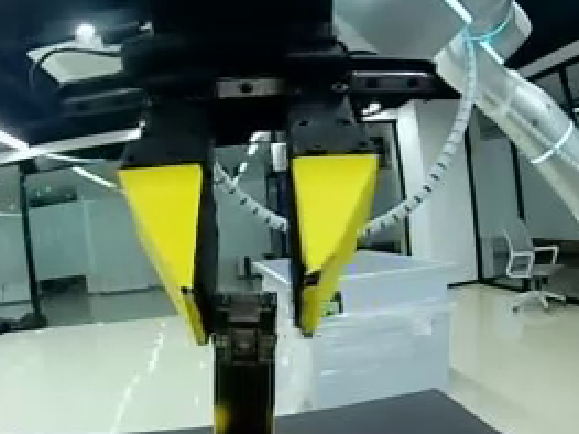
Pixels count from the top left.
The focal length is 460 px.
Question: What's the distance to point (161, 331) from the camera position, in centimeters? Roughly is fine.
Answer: 473 cm.

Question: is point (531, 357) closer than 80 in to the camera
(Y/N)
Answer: N

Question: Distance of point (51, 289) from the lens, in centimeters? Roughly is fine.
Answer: Looks like 524 cm.

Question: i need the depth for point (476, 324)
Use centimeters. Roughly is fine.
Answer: Maybe 408 cm.

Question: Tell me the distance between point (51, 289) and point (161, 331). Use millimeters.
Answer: approx 1730 mm

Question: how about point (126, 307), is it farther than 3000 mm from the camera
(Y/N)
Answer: Y

